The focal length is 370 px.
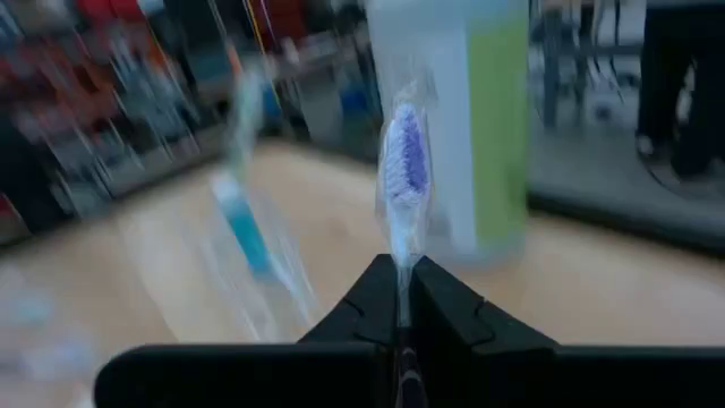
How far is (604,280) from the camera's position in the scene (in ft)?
0.919

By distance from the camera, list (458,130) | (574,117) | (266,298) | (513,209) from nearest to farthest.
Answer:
1. (458,130)
2. (513,209)
3. (266,298)
4. (574,117)

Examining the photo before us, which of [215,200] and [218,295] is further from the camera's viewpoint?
[215,200]

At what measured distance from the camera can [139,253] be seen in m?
0.506

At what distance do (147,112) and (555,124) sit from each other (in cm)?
263.6

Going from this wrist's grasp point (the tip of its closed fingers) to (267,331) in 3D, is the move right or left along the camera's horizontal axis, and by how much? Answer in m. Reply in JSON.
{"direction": "left", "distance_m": 0.093}

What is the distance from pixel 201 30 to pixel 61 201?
4.032 m

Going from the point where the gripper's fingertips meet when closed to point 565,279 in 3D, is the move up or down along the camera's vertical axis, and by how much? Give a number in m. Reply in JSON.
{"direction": "down", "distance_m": 0.040}

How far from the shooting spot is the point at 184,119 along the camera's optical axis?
2.111 meters

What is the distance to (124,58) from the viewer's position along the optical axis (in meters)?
1.922

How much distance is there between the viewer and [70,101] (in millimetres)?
1851

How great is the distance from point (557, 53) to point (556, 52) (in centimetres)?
1.1

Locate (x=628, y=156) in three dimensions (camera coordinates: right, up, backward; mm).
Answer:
(1530, 286, -2099)

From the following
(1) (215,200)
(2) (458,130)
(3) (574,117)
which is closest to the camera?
(2) (458,130)

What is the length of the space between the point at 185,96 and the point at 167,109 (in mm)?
123

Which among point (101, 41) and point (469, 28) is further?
point (101, 41)

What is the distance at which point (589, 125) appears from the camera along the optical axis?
257.5cm

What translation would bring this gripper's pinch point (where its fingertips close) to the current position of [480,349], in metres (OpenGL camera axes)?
(0.007, -0.003, 0.053)

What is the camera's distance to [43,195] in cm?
51.5

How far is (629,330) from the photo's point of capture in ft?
0.784

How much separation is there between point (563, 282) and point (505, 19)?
19.9cm

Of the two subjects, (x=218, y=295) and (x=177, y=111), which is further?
(x=177, y=111)

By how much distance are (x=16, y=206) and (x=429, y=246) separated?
564 mm

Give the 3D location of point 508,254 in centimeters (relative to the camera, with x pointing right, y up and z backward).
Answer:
(11.7, -3.9, -29.7)

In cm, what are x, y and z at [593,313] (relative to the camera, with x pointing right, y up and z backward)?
(16.2, -7.6, -25.7)

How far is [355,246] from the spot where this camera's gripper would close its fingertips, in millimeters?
294

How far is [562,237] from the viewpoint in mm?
335
